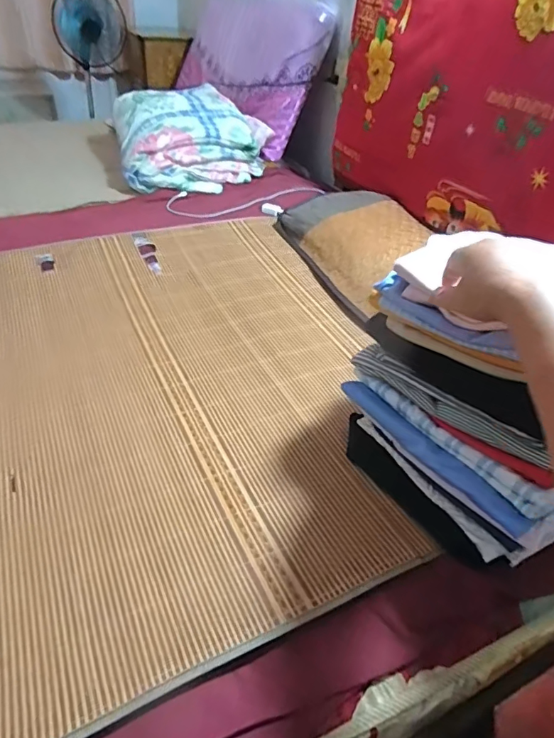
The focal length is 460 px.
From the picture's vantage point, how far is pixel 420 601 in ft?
1.57

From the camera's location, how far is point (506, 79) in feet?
2.98

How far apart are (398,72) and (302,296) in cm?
58.8

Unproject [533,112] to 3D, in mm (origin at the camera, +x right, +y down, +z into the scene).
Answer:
(465, -464, 881)

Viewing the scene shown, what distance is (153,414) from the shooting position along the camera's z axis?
0.71 m

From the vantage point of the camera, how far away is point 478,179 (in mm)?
1009

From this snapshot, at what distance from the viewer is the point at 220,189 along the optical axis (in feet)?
4.68

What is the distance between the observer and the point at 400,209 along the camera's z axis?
1191 mm

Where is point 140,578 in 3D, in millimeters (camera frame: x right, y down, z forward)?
(-152, 233, 502)

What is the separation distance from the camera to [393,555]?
0.53m

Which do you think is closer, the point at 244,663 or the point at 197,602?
the point at 244,663

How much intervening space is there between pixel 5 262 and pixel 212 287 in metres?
0.45

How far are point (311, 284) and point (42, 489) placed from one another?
0.69m

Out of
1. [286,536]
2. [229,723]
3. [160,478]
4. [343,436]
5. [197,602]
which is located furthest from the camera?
[343,436]

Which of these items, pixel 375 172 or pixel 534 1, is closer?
pixel 534 1

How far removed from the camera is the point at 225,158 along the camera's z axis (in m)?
1.41

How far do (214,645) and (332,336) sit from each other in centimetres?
60.4

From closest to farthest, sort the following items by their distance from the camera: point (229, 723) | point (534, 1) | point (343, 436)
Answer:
point (229, 723) < point (343, 436) < point (534, 1)

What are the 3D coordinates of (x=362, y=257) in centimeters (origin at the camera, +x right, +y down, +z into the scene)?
(18.3, -24.0, 102.0)

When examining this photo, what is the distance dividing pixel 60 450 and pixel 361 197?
96.8 centimetres

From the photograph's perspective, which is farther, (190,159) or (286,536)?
(190,159)

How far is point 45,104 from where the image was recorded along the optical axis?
7.596 ft

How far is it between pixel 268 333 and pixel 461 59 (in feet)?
2.23
